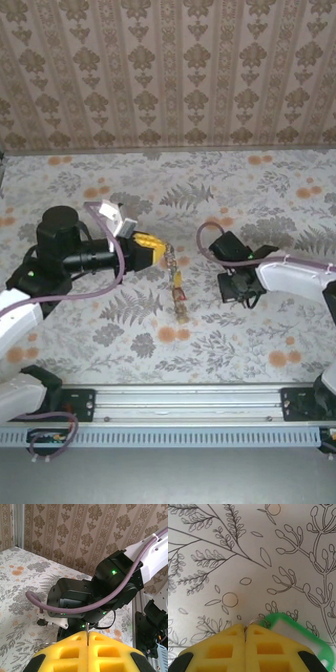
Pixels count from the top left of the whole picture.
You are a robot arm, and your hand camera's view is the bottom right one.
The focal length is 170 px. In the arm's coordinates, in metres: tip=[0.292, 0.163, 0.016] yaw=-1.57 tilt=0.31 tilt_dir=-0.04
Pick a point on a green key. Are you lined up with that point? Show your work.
Green key: at (306, 635)
Going straight down, the gripper lands at: (244, 628)
Gap right in the image: about 0.036 m
Gap up in the image: about -0.006 m
Image right, in the arm's axes = (cos(yaw), sin(yaw)) = (cos(-1.57), sin(-1.57)) = (0.001, -1.000)
Image up, in the arm's axes = (-sin(yaw), cos(yaw)) = (1.000, 0.001)
Move = gap right * image right + gap up * image up = 0.036 * (0.001, -1.000) + (-0.006) * (1.000, 0.001) = (-0.006, -0.036) m
Goal = tip + move = (0.292, 0.163) + (-0.006, -0.036) = (0.286, 0.127) m
Distance to move = sqrt((-0.006)^2 + (-0.036)^2) = 0.036 m
Lined up (within 0.02 m)? 0.036 >= 0.02, so no
